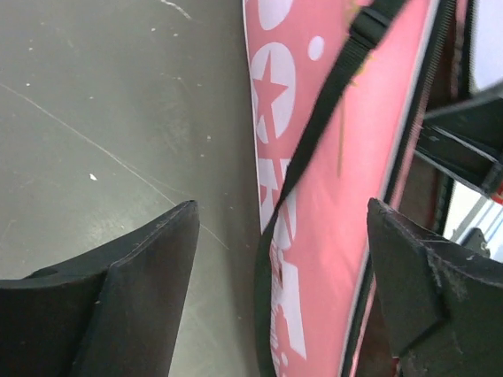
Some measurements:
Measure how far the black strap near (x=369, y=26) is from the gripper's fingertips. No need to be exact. 137 mm
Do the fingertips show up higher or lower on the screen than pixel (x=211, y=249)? higher
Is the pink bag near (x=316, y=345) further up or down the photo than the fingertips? down
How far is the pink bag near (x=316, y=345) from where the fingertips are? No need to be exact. 167 mm
